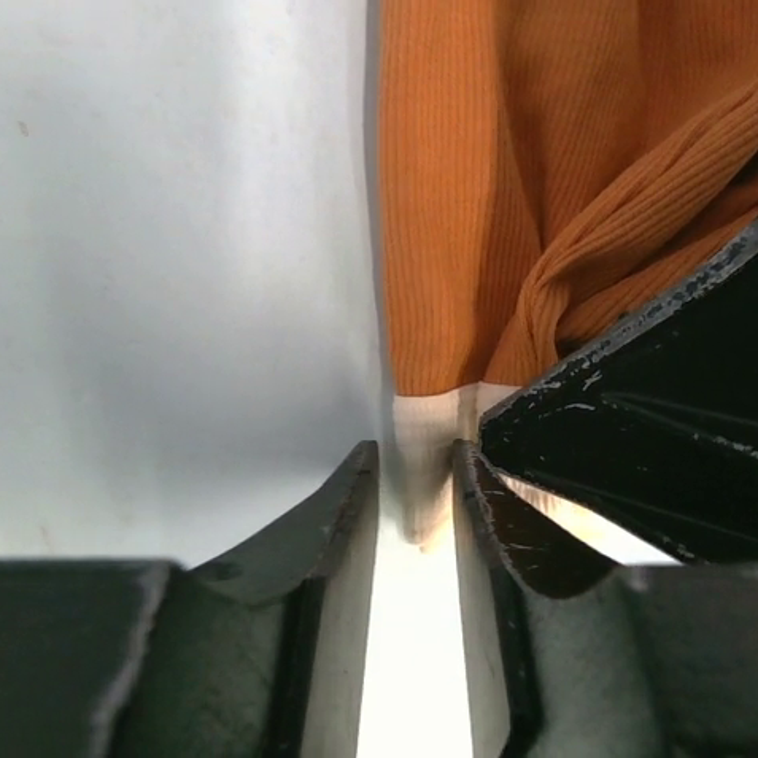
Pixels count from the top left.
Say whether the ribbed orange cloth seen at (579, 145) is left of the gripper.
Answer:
No
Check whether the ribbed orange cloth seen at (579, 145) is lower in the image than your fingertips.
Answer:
No.
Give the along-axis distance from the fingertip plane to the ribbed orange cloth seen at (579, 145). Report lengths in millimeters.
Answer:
Approximately 57mm.
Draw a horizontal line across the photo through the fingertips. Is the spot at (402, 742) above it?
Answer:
No.
